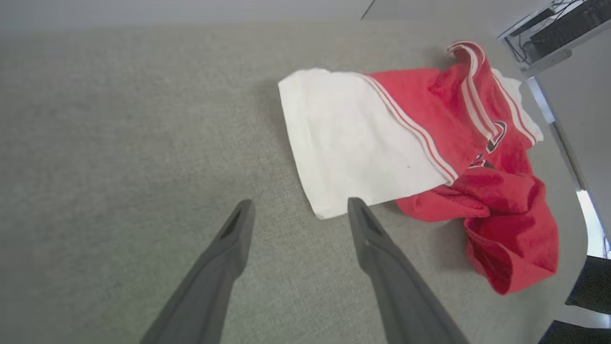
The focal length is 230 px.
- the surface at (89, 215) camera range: 13.5 centimeters.
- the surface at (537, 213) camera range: 19.5 centimeters.
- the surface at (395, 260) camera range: 7.1 centimeters.
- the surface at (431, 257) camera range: 22.0 centimeters.
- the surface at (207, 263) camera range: 6.9 centimeters.
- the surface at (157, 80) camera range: 17.7 centimeters.
